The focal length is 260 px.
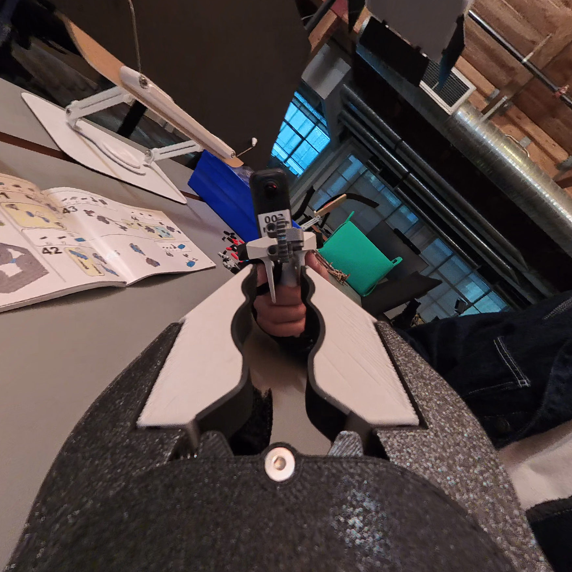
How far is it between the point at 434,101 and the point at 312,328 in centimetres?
396.8

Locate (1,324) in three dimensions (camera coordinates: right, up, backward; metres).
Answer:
(-0.169, -0.024, -0.154)

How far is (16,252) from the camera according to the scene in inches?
7.25

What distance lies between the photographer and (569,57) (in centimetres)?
251.1

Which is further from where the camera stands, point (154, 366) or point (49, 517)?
point (154, 366)

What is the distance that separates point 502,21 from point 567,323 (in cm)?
404.8

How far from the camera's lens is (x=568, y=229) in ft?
9.774

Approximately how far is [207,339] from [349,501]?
5.8 cm

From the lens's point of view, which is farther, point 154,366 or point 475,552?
point 154,366

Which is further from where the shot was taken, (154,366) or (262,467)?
(154,366)

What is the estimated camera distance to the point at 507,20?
2712 millimetres

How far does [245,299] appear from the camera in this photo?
4.13 inches

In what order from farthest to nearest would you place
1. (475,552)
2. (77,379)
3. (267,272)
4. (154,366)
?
(267,272) > (77,379) > (154,366) > (475,552)

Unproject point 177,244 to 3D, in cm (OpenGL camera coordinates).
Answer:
(-15.8, 5.9, -38.1)

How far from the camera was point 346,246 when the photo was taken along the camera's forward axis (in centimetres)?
157.0

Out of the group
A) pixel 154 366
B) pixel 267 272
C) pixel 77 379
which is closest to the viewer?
pixel 154 366

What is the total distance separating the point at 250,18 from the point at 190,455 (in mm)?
587

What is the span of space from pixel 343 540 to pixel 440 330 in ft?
1.559

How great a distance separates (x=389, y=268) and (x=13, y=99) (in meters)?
1.516

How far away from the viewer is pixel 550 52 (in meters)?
2.351

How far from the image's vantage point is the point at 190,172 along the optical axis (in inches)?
30.14

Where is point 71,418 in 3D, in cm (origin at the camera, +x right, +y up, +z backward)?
(-12.1, -7.5, -14.5)

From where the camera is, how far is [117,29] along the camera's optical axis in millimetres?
288
